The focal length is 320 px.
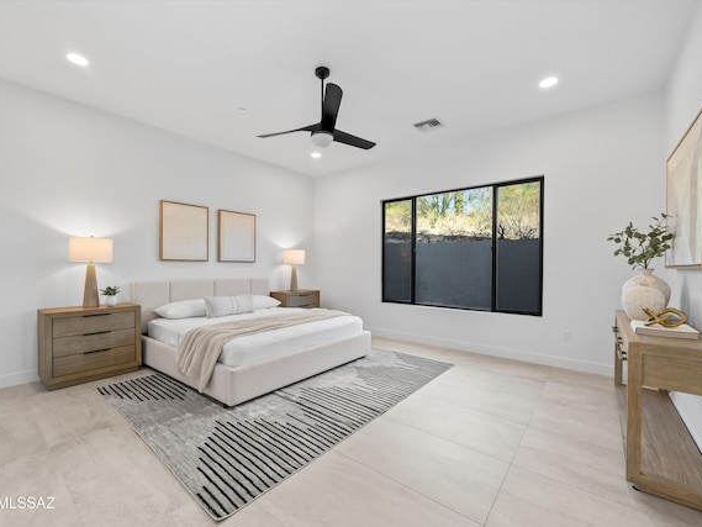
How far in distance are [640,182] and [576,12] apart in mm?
2007

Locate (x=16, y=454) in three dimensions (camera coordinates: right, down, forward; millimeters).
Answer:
(-2094, 1195, 1952)

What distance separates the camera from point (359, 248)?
5.69 m

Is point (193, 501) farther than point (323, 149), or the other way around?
point (323, 149)

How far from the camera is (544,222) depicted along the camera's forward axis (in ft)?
12.9

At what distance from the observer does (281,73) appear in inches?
114

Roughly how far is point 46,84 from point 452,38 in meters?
3.84

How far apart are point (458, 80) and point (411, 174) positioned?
79.0 inches

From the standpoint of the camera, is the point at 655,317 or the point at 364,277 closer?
the point at 655,317

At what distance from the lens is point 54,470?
1809 mm

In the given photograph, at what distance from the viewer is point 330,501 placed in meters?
1.64

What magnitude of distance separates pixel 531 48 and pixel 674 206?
5.64 ft

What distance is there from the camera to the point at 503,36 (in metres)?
2.49

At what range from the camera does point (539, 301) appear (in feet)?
13.1

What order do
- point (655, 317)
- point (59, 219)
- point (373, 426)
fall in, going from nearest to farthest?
point (655, 317) < point (373, 426) < point (59, 219)

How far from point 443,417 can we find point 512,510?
0.96m

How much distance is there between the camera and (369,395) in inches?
117

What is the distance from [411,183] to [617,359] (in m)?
3.31

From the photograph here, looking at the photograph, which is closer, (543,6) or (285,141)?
(543,6)

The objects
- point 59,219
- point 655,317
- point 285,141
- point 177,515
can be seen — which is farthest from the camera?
point 285,141

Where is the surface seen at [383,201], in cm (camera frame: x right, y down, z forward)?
(52, -103, 542)

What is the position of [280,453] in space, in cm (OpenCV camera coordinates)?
(-45, 121, 204)

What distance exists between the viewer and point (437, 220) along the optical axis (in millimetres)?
4925
